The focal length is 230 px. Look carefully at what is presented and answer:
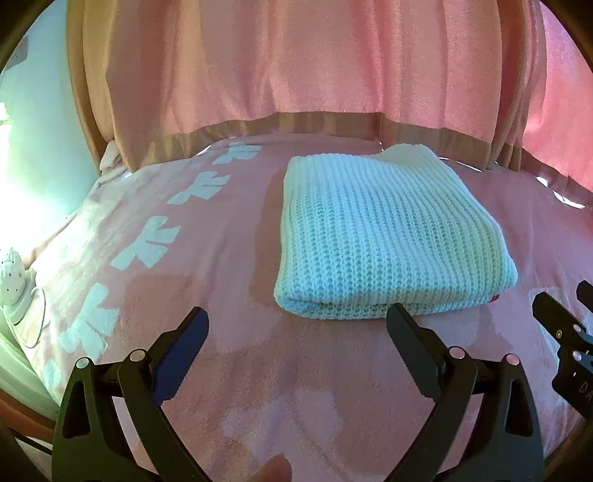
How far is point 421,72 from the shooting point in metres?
0.286

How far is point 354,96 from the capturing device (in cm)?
39.9

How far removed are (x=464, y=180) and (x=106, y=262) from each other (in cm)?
64.2

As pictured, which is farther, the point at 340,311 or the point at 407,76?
the point at 407,76

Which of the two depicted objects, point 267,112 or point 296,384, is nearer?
point 296,384

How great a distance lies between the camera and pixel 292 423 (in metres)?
0.122

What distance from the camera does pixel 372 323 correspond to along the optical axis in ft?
0.580

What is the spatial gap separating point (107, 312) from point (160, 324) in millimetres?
91

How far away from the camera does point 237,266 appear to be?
0.234m

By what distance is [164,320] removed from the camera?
7.35 inches

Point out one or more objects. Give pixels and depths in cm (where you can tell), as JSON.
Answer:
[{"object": "white knitted garment", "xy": [386, 230], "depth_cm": 17.4}, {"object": "cord", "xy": [44, 309]}, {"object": "pink blanket", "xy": [230, 260], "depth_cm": 24.2}]

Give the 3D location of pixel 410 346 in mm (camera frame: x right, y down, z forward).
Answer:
(48, 44, 79)

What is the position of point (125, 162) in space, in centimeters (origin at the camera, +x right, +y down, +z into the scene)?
(-42.6, -19.6, 42.8)

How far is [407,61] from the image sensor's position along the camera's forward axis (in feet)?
0.907

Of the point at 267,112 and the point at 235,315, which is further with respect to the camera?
the point at 267,112

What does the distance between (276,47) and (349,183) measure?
13.69 inches

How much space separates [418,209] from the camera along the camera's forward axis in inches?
7.21

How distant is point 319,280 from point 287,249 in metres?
0.039
